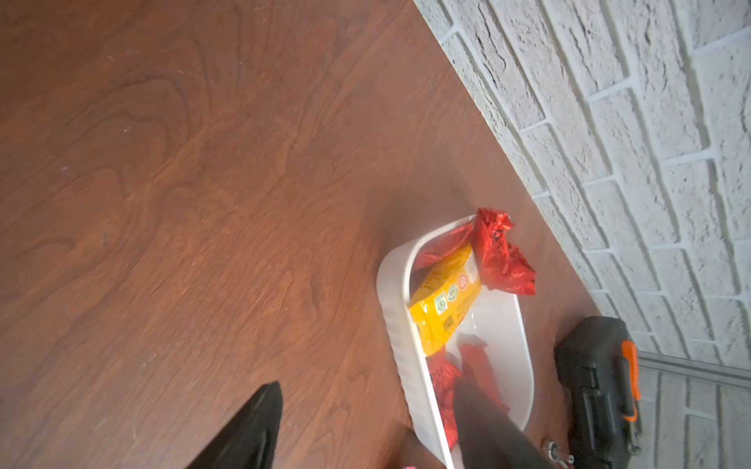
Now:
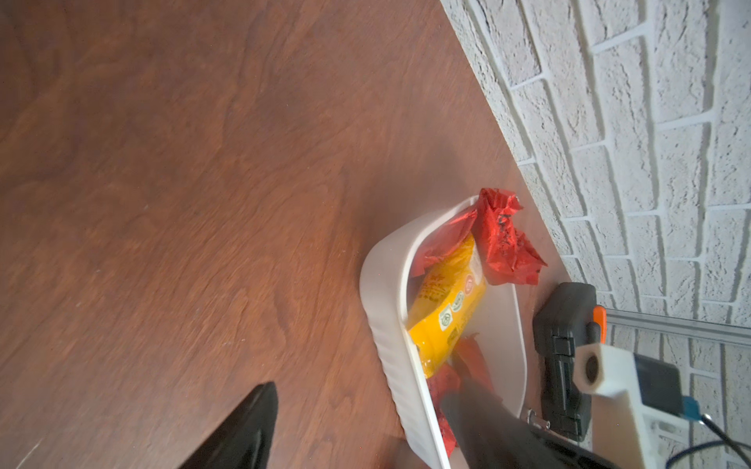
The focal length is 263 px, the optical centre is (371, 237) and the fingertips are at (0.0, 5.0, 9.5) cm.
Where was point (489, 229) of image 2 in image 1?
[483, 240]
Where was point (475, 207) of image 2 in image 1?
[472, 222]
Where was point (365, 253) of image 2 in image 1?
[382, 258]
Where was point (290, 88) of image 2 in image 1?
[332, 134]
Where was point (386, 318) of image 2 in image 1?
[395, 305]
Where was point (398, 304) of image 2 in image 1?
[402, 290]
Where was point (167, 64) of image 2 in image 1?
[257, 120]
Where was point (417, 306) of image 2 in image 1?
[418, 293]
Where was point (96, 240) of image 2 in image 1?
[207, 225]
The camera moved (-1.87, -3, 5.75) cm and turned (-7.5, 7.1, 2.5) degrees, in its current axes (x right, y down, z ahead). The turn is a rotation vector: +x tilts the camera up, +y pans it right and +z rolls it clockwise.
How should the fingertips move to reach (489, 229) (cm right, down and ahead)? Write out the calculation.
In image 1: (483, 240)
Lens distortion: small
Without the rotation = (483, 240) rotated by (7.5, -7.1, -2.5) degrees = (446, 202)
Parallax in x = 446 - 489 = -43 px
Pixels from centre = 446 - 371 = 75 px
Depth = (focal length * move right - pixels from centre * move ahead) / parallax = (263 * (-1.87) - 75 * 5.75) / (-43) = (-491.81 - 431.25) / (-43) = -923.06 / (-43) = 21.5 cm
Right of the camera = (x - centre x) * depth / focal length = (489 - 371) * 21.5 / 263 = 9.6 cm
Down from the camera = (y - centre y) * depth / focal length = (229 - 237) * 21.5 / 263 = -0.7 cm
Offset = (right, down, depth) - fingertips = (9.6, -0.7, 21.5) - (0.0, 5.0, 9.5) = (9.6, -5.7, 12.0) cm
Between the fingers? no
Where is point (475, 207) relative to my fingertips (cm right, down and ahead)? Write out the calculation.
In image 1: (472, 222)
Lens distortion: small
Without the rotation = (472, 222) rotated by (7.5, -7.1, -2.5) degrees = (436, 185)
Parallax in x = 436 - 475 = -39 px
Pixels from centre = 436 - 371 = 65 px
Depth = (focal length * move right - pixels from centre * move ahead) / parallax = (263 * (-1.87) - 65 * 5.75) / (-39) = (-491.81 - 373.75) / (-39) = -865.56 / (-39) = 22.2 cm
Right of the camera = (x - centre x) * depth / focal length = (475 - 371) * 22.2 / 263 = 8.8 cm
Down from the camera = (y - centre y) * depth / focal length = (207 - 237) * 22.2 / 263 = -2.5 cm
Offset = (right, down, depth) - fingertips = (8.8, -2.5, 22.2) - (0.0, 5.0, 9.5) = (8.8, -7.5, 12.7) cm
Between the fingers? no
